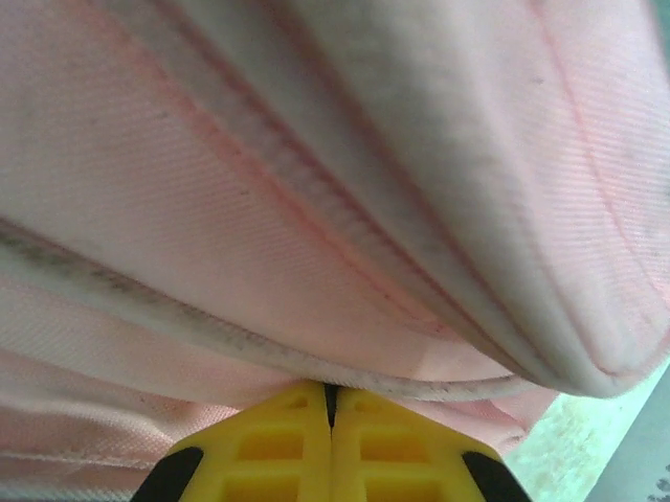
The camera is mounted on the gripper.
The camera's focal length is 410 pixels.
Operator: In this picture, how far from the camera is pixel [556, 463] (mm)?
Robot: Approximately 417mm
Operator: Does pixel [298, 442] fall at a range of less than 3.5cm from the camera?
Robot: No
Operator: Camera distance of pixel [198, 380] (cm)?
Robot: Approximately 8.1cm
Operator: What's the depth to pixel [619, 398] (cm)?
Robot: Approximately 46.2cm
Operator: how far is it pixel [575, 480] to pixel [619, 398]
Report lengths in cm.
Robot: Approximately 10.6cm
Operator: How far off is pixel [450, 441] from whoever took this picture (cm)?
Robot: Approximately 6.5cm
